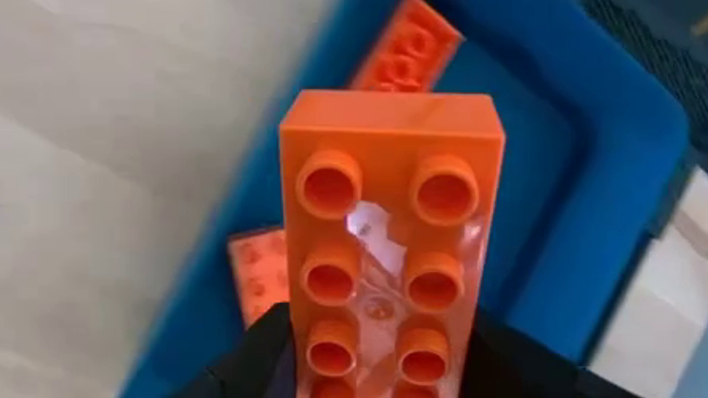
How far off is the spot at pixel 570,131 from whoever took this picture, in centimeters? 31.2 centimeters
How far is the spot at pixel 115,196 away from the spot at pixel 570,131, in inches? 9.9 inches
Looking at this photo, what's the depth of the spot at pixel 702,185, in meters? 0.383 meters
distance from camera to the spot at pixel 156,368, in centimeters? 23.5 centimeters
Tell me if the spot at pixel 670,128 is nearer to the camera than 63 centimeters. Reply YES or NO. YES
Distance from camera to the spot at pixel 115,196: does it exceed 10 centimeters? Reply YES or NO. YES
